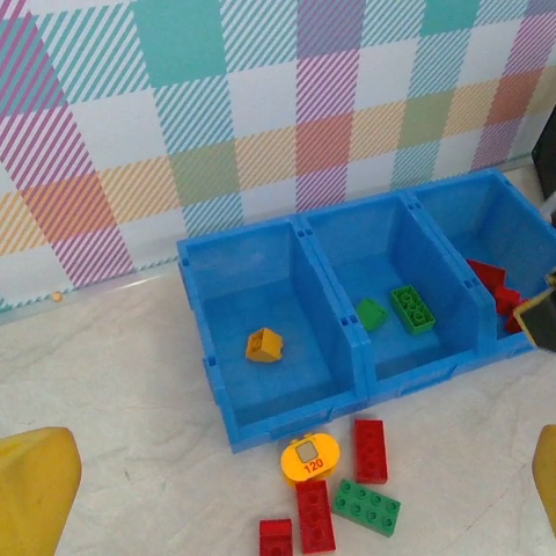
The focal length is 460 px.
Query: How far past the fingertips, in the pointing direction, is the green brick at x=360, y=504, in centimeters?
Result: 24.2
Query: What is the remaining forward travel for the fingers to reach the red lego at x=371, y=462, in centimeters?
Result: 27.8
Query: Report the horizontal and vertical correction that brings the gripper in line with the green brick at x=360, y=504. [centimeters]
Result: right 5.9 / down 33.1
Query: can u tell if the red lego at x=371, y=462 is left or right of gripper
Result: right
